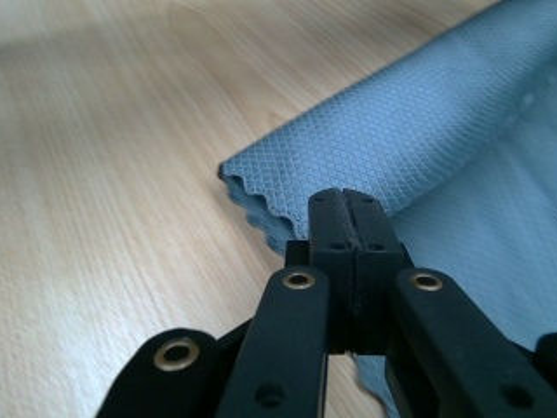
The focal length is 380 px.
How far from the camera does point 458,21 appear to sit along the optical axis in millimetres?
221

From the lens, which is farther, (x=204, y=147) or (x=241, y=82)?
(x=241, y=82)

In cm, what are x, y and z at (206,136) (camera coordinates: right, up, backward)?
(-3.2, 3.3, -17.4)

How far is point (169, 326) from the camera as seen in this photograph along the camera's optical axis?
0.406ft

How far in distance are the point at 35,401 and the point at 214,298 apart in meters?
0.06

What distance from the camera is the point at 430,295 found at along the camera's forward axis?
0.07 meters

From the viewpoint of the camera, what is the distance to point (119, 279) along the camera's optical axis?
13.5cm

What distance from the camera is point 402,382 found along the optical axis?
0.224ft

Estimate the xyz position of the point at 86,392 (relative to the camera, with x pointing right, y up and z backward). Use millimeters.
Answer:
(-56, -53, -114)

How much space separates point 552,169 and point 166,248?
0.524 feet

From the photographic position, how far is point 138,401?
0.05m

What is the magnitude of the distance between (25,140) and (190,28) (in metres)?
0.11

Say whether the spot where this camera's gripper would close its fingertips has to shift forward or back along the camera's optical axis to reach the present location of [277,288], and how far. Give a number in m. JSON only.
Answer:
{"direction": "back", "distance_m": 0.041}

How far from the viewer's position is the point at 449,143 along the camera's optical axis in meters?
0.14

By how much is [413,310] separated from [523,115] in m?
0.16

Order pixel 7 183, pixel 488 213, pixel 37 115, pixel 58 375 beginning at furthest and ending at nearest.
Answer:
1. pixel 37 115
2. pixel 7 183
3. pixel 488 213
4. pixel 58 375

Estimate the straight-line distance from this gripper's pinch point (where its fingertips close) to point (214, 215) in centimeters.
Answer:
5.6

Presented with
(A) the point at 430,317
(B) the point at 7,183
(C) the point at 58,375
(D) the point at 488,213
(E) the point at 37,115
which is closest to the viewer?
(A) the point at 430,317

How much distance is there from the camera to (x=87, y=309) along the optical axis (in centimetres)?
12.9

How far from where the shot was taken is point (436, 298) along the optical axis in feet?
0.21

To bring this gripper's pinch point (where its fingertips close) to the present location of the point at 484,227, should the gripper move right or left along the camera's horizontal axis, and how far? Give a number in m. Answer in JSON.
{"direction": "right", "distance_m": 0.060}

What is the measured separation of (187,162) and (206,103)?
1.53 inches

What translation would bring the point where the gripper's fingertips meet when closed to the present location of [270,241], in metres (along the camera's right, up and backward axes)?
(-0.021, -0.005, -0.022)

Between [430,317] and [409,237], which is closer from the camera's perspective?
[430,317]

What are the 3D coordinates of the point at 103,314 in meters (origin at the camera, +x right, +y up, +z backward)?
(-0.057, -0.034, -0.128)

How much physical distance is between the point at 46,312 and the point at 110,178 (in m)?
0.06

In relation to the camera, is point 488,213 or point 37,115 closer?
point 488,213
